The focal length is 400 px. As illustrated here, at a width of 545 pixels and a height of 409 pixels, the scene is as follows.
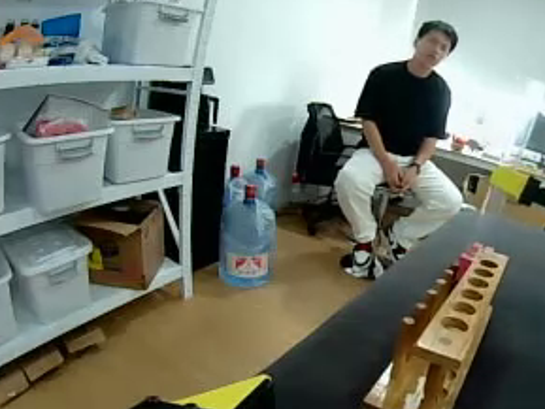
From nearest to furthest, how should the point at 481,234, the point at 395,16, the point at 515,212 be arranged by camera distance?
1. the point at 481,234
2. the point at 515,212
3. the point at 395,16

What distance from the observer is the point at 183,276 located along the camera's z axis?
1785mm

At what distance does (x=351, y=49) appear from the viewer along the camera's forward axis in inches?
121.63

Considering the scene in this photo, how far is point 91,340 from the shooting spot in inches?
54.03

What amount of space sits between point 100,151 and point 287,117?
1.815 m

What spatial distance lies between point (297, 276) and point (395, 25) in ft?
7.761

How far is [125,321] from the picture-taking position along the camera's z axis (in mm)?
1585

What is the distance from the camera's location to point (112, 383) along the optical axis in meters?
1.239

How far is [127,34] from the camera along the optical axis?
131.1 cm

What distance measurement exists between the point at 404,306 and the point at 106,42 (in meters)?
1.494

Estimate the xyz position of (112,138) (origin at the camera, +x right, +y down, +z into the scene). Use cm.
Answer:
(-59.3, -23.5, 134.1)

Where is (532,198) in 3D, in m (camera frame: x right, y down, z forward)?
(0.233, -0.009, 0.305)

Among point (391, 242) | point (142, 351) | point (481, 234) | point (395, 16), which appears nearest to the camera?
point (481, 234)

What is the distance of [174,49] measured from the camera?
1412mm

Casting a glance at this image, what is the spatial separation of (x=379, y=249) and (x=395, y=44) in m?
1.995

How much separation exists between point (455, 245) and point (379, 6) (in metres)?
3.134

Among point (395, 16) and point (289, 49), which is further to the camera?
point (395, 16)

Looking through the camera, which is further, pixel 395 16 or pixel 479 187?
pixel 395 16

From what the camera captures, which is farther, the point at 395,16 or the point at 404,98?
the point at 395,16

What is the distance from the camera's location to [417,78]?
1.804 meters

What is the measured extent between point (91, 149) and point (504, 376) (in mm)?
1211

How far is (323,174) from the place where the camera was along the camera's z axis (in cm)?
267.8

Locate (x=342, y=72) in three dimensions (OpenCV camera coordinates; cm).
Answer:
(51.3, -107.6, 309.3)
